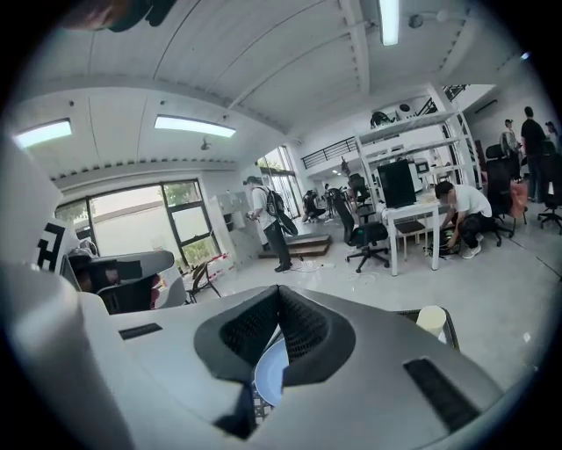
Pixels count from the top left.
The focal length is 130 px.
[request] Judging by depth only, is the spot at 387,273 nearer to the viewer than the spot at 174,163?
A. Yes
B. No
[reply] A
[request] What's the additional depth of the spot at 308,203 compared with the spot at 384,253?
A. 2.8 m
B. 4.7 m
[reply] A
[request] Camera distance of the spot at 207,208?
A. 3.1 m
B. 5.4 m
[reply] A
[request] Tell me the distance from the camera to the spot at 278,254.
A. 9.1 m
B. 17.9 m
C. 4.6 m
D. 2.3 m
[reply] D
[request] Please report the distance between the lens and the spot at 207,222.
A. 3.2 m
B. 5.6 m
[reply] A
